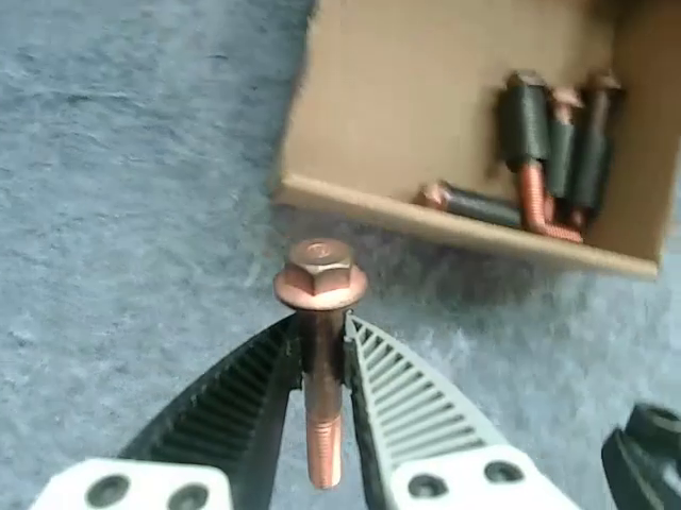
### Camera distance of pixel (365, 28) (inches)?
8.3 inches

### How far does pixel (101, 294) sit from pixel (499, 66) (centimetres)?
20.0 centimetres

